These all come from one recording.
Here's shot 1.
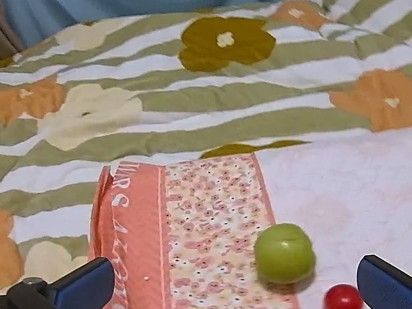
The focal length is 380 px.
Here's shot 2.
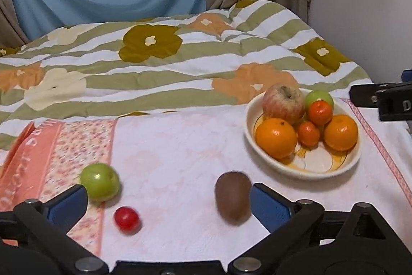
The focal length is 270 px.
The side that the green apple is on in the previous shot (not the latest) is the right.
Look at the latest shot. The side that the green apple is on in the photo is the left.
